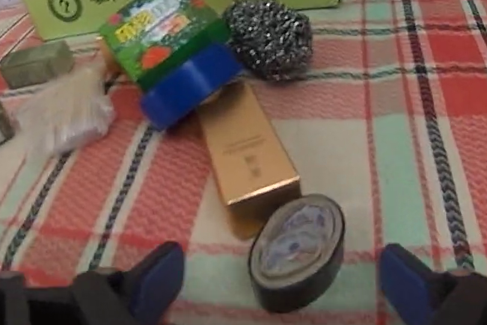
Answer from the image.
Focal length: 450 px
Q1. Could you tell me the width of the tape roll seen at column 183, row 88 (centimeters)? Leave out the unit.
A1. 2.1

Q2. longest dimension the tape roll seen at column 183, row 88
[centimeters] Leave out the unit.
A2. 5.5

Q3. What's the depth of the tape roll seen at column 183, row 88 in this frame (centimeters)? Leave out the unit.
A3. 21.1

